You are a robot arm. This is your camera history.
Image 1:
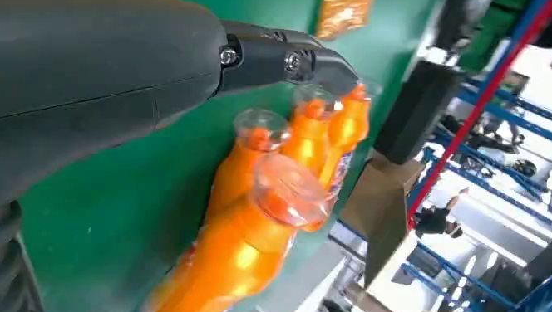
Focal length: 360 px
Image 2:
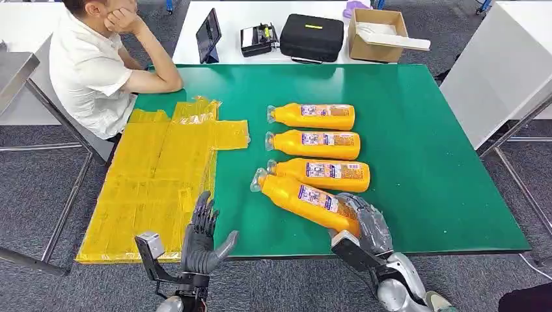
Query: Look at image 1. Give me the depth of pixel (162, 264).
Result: About 16.2 in
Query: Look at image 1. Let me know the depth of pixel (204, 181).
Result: About 16.1 in
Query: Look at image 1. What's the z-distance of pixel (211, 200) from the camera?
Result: About 16.0 in
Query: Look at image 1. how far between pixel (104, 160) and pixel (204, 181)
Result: About 5.5 in
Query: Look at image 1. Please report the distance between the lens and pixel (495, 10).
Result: About 83.9 in
